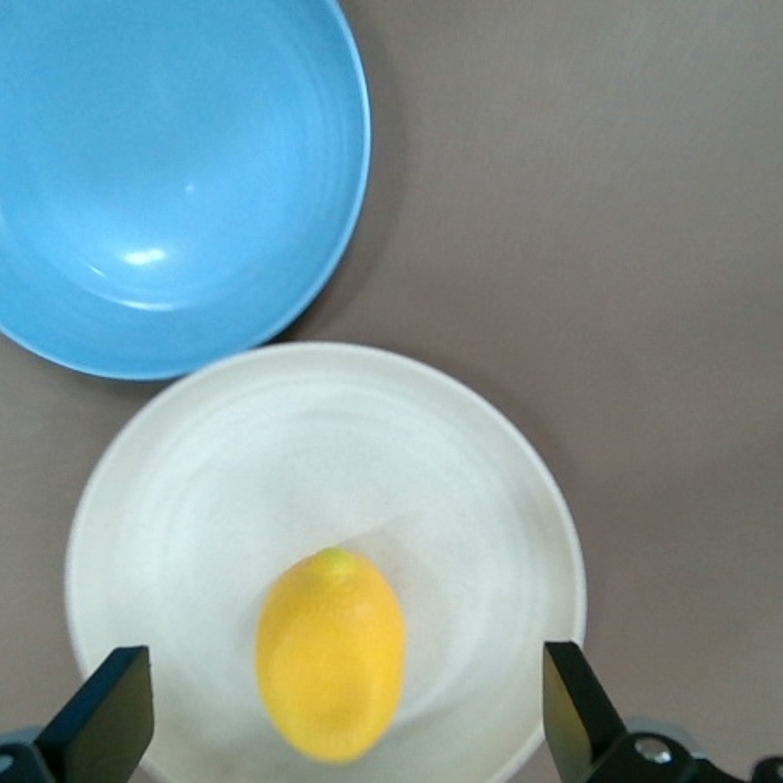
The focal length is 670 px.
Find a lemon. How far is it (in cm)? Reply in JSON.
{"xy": [331, 626], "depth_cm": 25.8}
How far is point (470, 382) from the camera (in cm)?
29.9
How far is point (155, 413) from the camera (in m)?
0.284
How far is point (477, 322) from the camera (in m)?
0.297
